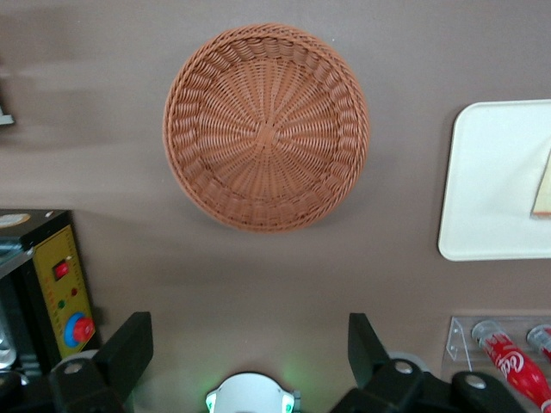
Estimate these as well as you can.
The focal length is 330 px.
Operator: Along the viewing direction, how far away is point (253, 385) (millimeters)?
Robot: About 663 millimeters.
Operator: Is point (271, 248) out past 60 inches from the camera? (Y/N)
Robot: N
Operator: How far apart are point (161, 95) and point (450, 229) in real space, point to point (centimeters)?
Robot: Best guess: 52.5 centimeters.
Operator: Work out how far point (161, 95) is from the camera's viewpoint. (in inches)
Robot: 20.2 inches, roughly.
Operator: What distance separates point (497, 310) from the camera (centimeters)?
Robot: Somewhere near 63.0 centimeters.
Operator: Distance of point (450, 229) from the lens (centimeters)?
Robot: I'd say 57.4 centimeters.
